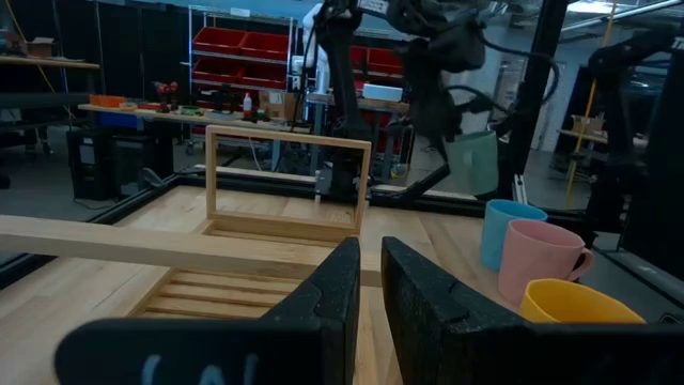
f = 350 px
**Would nudging the camera rightward bring the pink mug at 545,249 closer to the middle of the view? Answer in JSON.**
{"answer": "yes"}

**If you swept your gaze across the photo from one side edge to the other, which edge, left or right, should you start from to reach the yellow-dotted mug at 559,301 as late as possible? Answer in JSON.**
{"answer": "left"}

**Moving sideways, through which edge could the handle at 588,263 leave the frame only after the longer trip: left or right? Answer in JSON.**
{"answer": "left"}

